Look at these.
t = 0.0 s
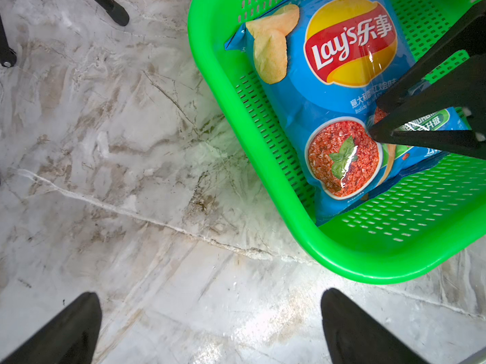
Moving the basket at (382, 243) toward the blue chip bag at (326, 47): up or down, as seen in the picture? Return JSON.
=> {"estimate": "up"}
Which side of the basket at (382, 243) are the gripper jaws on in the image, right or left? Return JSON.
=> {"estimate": "left"}
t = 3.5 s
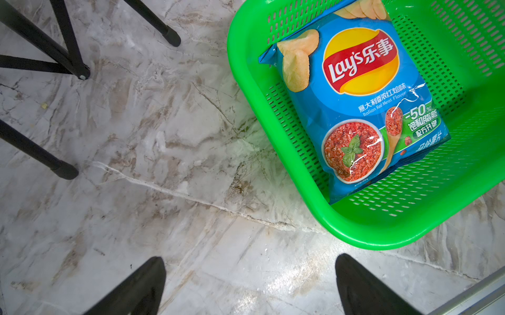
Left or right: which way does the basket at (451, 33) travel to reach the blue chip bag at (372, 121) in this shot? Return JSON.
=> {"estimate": "left"}
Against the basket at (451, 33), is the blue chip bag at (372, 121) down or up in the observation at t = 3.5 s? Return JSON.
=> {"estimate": "down"}
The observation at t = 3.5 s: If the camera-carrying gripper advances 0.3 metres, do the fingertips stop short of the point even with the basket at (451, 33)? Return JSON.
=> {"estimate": false}
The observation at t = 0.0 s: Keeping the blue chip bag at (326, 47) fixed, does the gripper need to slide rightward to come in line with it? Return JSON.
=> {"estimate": true}
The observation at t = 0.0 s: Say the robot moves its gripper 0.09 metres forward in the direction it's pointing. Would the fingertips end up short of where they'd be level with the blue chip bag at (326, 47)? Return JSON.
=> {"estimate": true}
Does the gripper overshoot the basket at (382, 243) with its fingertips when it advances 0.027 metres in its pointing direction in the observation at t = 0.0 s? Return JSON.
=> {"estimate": false}
